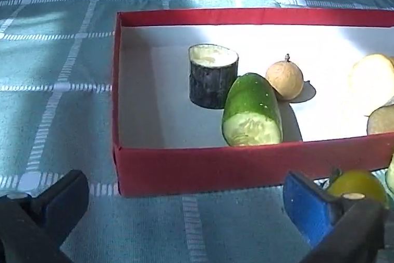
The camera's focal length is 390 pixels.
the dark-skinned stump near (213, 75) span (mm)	46
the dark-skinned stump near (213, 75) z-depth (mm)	256
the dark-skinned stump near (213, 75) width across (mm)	33
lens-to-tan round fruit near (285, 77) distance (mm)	273
